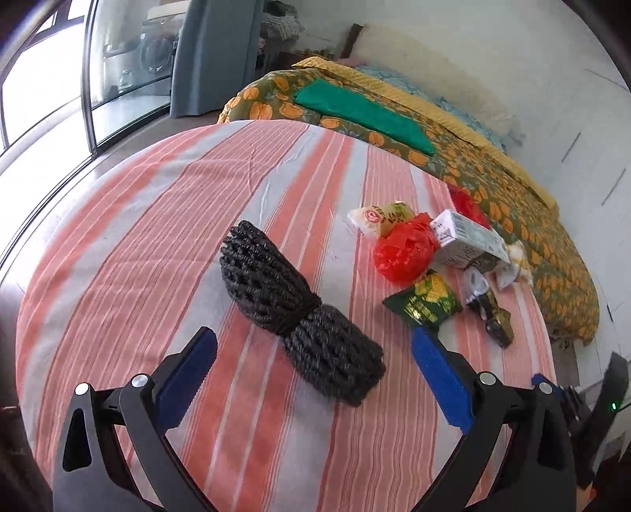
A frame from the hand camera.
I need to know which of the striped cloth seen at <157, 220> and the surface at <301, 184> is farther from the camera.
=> the surface at <301, 184>
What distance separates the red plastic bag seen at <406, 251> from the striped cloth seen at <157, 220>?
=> 0.215 meters
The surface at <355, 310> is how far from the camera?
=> 0.181 meters
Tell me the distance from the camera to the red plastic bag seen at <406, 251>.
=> 0.192 meters
